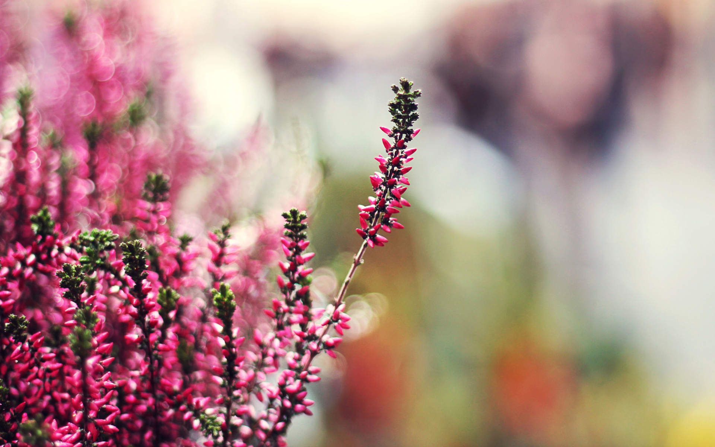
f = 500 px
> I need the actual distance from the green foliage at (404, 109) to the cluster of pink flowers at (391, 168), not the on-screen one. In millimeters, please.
17 mm
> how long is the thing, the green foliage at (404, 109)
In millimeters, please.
18 mm
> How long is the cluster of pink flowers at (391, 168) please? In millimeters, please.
48 mm
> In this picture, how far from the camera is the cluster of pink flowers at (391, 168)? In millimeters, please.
144 mm
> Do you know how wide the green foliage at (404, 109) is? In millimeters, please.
8 mm
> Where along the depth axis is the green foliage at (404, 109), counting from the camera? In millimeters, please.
140 mm
